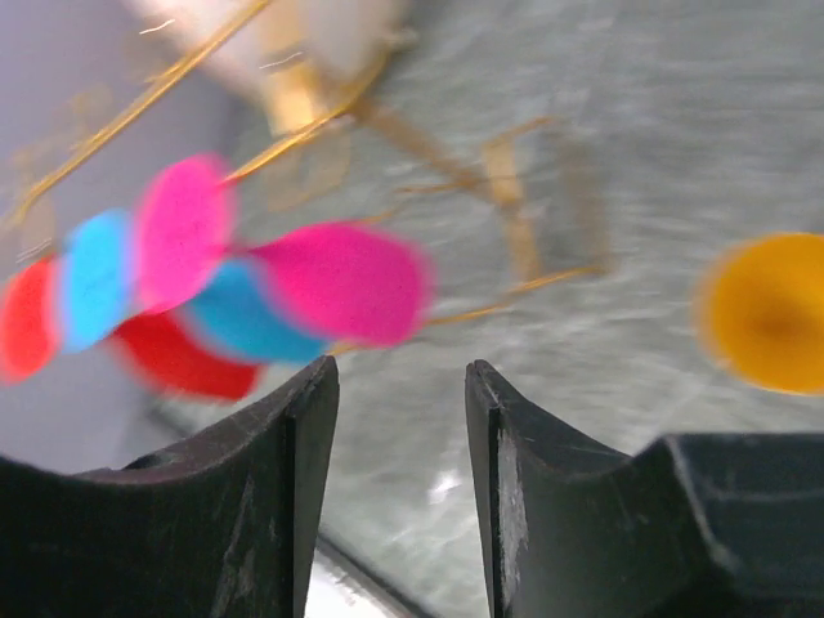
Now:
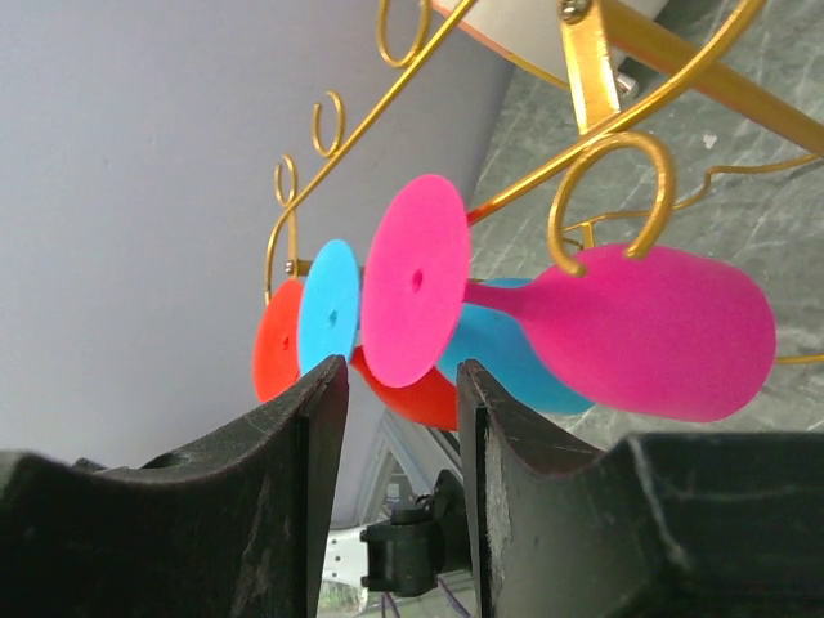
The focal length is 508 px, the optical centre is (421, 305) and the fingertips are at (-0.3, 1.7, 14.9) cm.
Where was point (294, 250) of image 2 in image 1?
[51, 228]
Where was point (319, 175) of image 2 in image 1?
[74, 165]
